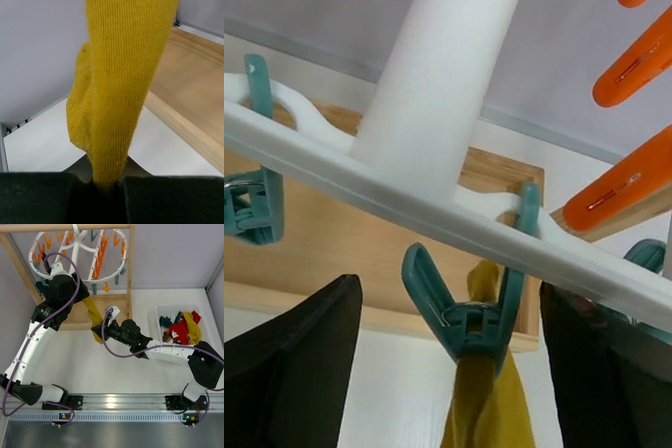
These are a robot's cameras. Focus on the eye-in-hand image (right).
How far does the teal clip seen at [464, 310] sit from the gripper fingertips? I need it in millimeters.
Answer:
around 21 millimeters
